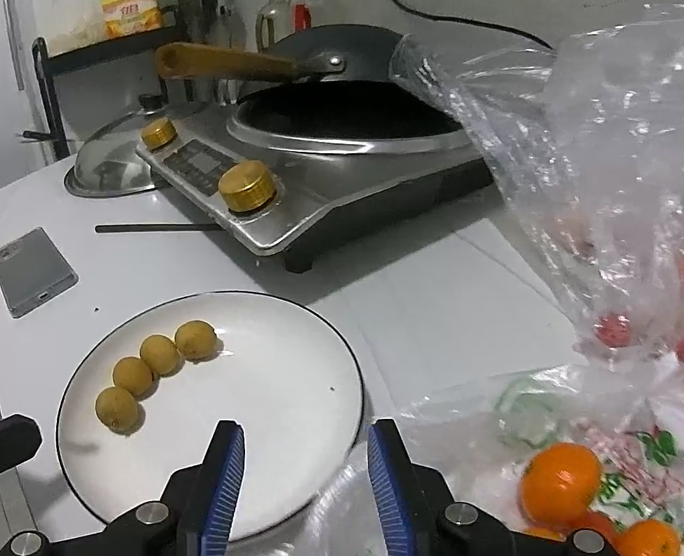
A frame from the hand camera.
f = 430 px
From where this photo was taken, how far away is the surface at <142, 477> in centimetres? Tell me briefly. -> It's roughly 20.0 centimeters from the lens.
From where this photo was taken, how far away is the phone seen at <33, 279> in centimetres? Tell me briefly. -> It's roughly 35.1 centimeters from the lens.
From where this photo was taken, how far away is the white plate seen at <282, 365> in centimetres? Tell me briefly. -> It's roughly 26.7 centimeters from the lens.
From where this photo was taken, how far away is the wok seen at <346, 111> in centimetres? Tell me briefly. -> It's roughly 41.4 centimeters from the lens.
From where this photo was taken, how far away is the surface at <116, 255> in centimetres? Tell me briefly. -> It's roughly 39.4 centimeters from the lens.
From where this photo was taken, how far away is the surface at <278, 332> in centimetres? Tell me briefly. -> It's roughly 27.7 centimeters from the lens.
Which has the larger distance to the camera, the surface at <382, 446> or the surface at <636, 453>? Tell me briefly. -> Looks like the surface at <636, 453>.
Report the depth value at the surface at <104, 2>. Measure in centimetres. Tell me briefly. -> About 78.9 centimeters from the camera.
